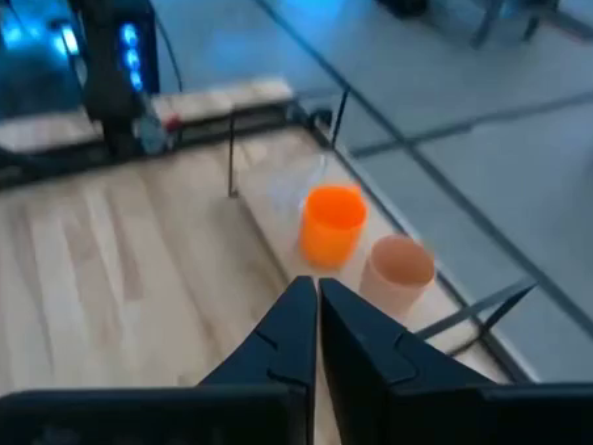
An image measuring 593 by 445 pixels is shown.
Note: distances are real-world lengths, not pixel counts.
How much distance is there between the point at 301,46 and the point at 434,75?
940 mm

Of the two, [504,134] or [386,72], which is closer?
[504,134]

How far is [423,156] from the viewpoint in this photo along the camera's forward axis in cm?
230.5

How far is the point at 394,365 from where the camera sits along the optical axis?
65 mm

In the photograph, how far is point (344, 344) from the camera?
0.08 meters

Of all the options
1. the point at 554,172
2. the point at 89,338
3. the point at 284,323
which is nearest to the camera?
the point at 284,323

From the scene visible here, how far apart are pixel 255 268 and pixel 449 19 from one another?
3726 millimetres

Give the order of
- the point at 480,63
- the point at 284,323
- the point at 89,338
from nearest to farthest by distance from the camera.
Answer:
the point at 284,323, the point at 89,338, the point at 480,63

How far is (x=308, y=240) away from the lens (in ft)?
1.93

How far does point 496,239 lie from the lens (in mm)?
1954

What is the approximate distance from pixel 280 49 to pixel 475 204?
65.85 inches

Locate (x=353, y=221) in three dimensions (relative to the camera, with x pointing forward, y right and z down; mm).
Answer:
(586, 77, -2)

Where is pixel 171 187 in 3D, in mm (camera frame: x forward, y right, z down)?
(746, -220, -62)

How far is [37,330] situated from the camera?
0.55 m

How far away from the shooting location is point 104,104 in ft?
2.17

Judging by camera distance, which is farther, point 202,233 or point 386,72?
point 386,72

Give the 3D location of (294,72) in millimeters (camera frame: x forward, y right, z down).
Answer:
(2720, -14, -953)

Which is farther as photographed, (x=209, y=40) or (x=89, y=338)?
(x=209, y=40)

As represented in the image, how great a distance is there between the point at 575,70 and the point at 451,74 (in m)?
1.06

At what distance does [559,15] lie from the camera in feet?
13.03

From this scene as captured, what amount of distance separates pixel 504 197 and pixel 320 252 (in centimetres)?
187.8

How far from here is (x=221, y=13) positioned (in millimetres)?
3165

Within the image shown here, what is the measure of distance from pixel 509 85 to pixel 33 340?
3217mm
